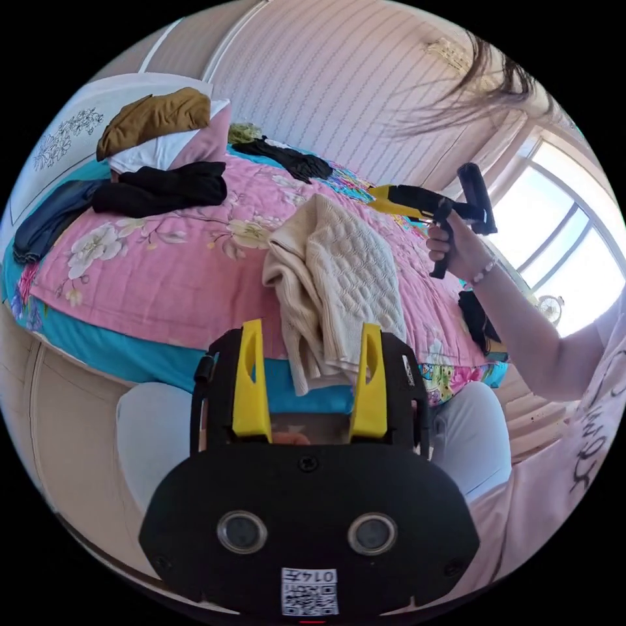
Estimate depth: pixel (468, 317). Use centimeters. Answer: About 58.6 cm.
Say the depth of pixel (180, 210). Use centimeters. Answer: About 26.6 cm.
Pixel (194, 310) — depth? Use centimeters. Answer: About 20.9 cm.
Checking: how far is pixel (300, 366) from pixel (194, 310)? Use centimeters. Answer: About 15.5 cm.
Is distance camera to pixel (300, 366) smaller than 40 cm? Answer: Yep.
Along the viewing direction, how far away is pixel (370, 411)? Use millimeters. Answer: About 66 mm.
